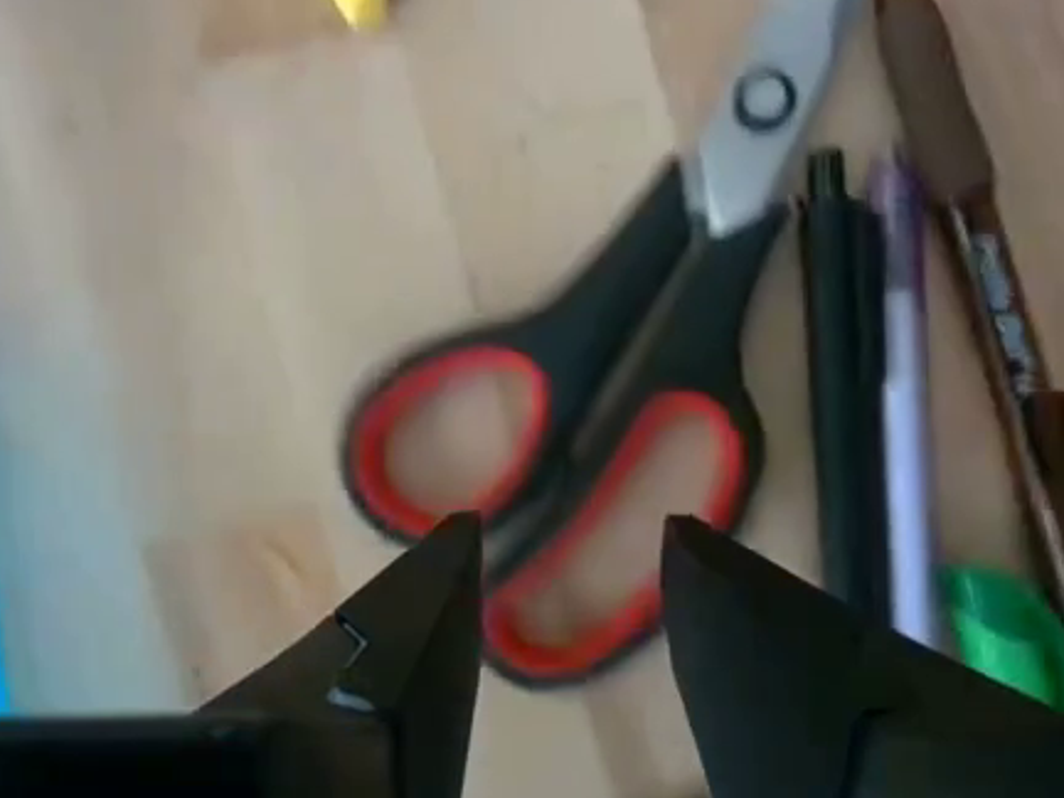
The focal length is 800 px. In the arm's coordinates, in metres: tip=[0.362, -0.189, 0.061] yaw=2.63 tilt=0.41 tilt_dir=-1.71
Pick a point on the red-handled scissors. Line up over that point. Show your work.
Red-handled scissors: pixel (565, 491)
Where the gripper would land: (589, 513)
Error right in the picture ≈ -0.005 m
Error up in the picture ≈ 0.004 m
Picture right, in the arm's axes = (cos(yaw), sin(yaw)) = (cos(2.63), sin(2.63)) = (-0.872, 0.490)
Picture up, in the arm's axes = (-sin(yaw), cos(yaw)) = (-0.490, -0.872)
Move = error right × picture right + error up × picture up = -0.005 × (-0.872, 0.490) + 0.004 × (-0.490, -0.872) = (0.002, -0.006) m
Goal = tip + move = (0.362, -0.189) + (0.002, -0.006) = (0.364, -0.195) m
Distance to move = √(0.002² + (-0.006)²) = 0.006 m
Lined up before moving (within 0.02 m)? 0.006 < 0.02, so yes
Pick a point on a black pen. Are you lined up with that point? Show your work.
Black pen: pixel (843, 380)
Where the gripper would land: (589, 513)
Error right in the picture ≈ 0.045 m
Error up in the picture ≈ 0.025 m
Picture right, in the arm's axes = (cos(yaw), sin(yaw)) = (cos(2.63), sin(2.63)) = (-0.872, 0.490)
Picture up, in the arm's axes = (-sin(yaw), cos(yaw)) = (-0.490, -0.872)
Move = error right × picture right + error up × picture up = 0.045 × (-0.872, 0.490) + 0.025 × (-0.490, -0.872) = (-0.051, 0.000) m
Goal = tip + move = (0.362, -0.189) + (-0.051, 0.000) = (0.311, -0.189) m
Distance to move = √((-0.051)² + 0.000²) = 0.051 m
Lined up (within 0.02 m)? 0.051 ≥ 0.02, so no
